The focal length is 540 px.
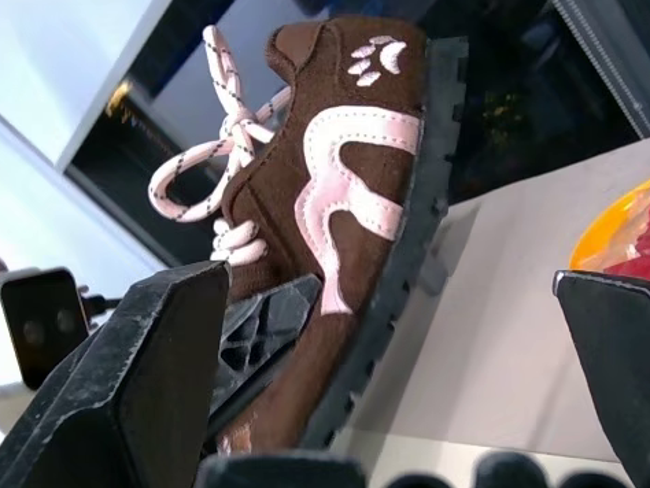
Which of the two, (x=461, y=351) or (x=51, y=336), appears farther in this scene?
(x=461, y=351)

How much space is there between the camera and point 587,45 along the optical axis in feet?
3.037

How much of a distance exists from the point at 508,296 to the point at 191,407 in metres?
0.527

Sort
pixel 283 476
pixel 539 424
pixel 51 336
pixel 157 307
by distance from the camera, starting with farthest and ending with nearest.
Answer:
pixel 539 424, pixel 51 336, pixel 157 307, pixel 283 476

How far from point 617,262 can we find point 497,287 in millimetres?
177

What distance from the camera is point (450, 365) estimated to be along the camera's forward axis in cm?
54.9

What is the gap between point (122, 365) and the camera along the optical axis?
2.54 inches

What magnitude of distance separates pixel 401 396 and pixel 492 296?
147 mm

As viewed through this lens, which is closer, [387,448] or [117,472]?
[117,472]

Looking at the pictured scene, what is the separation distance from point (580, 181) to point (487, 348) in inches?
9.47

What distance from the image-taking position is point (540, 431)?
0.398 metres

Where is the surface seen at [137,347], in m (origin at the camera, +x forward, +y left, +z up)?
(0.067, 0.023, -0.013)

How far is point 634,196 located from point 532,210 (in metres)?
0.164

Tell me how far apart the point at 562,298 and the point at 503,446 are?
1.196ft

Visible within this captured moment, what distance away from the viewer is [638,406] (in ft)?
0.252

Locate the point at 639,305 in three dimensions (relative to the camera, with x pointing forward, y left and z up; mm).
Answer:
(75, -45, -9)

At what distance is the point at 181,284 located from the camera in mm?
81

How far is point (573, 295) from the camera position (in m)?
0.096

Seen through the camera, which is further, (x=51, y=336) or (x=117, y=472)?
(x=51, y=336)

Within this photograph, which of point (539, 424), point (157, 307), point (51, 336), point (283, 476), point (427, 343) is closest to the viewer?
point (283, 476)

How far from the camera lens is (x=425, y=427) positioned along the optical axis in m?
0.510

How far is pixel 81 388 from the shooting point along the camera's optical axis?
0.063 metres

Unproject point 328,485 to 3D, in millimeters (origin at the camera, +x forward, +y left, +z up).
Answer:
(49, 0, -22)
